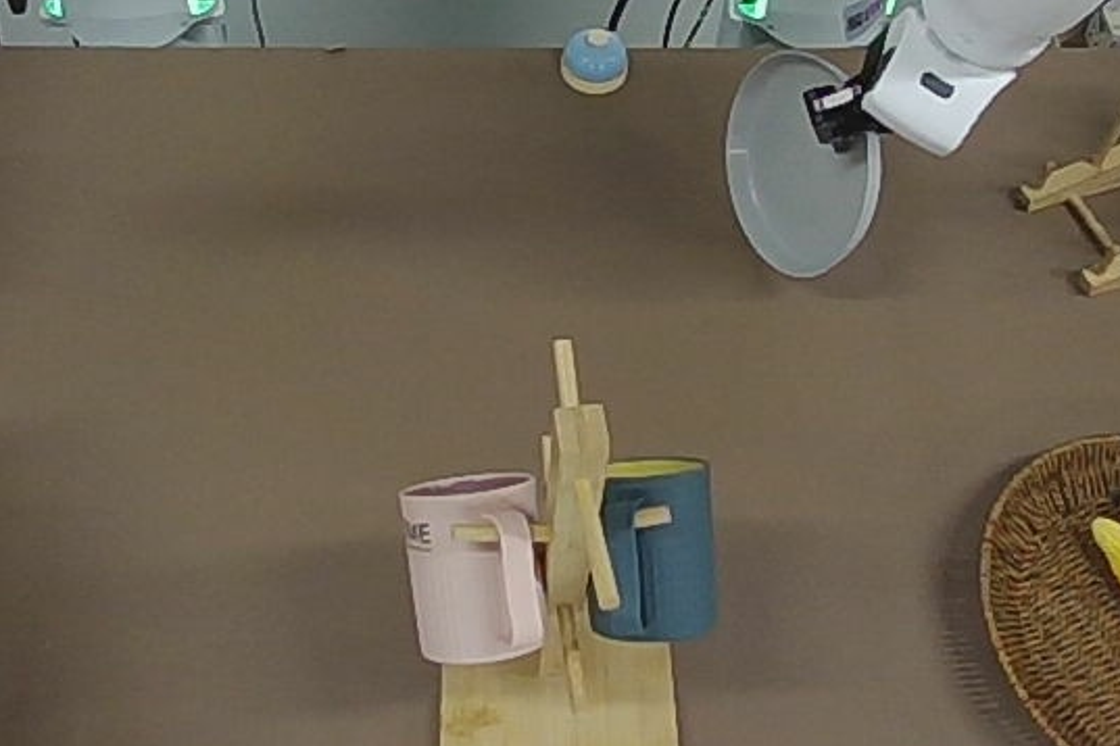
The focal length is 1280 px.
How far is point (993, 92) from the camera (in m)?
0.81
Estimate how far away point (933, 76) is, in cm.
80.5
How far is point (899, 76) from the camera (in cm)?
80.6
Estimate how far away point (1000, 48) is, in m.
0.78
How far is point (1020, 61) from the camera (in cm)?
78.9
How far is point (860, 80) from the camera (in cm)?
90.2
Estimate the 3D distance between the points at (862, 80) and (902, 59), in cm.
9.5
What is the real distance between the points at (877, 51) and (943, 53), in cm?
8.3
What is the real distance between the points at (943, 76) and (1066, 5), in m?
0.10
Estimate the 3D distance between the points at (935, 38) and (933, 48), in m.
0.008
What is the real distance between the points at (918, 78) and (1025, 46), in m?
0.06
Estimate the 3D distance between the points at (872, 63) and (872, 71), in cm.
0.6
